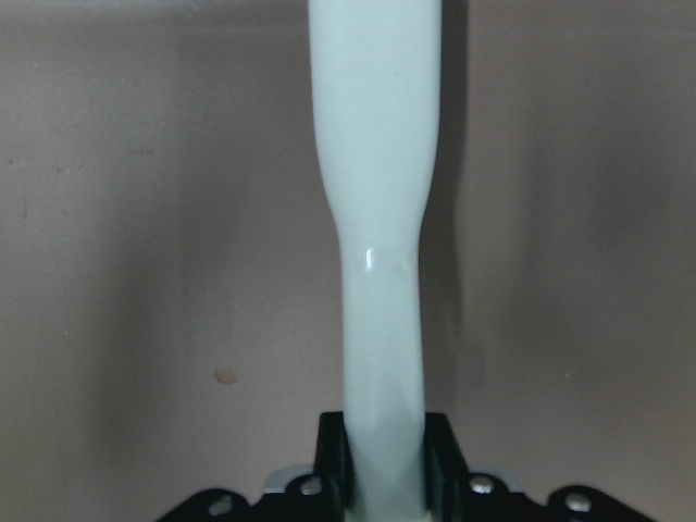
- What's the front-to-back distance from the point at <390, 429> to the point at <86, 35>, relative to the camera (centimeters)? Digits only.
= 5.4
- What's the length of the vector from the point at <63, 398> to the point at <86, 35> (centimeters)? Digits only.
= 15.3
- Range to the point at <63, 398> (centimeters)? Digits only.
= 22.3
- Estimate the distance between the camera and the point at <620, 289>. Report lengths in centimeters. Digits only.
= 22.0
- At what distance from the camera does the point at <7, 271> appear (centimeters)? Digits only.
= 21.2
